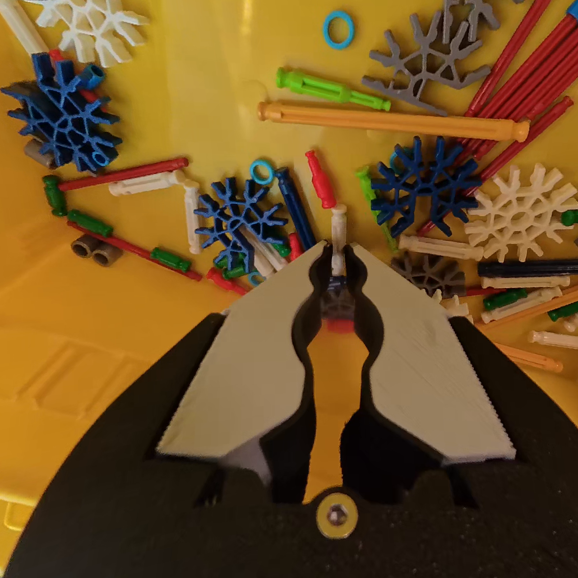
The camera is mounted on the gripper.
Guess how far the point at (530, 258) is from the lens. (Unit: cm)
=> 13.3 centimetres.
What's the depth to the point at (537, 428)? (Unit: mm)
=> 62 millimetres.
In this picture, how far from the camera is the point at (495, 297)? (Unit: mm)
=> 144 millimetres.
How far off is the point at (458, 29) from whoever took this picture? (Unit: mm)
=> 93 millimetres.
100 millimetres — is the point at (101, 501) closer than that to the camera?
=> Yes.
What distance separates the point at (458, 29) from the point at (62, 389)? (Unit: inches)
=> 6.8 inches.
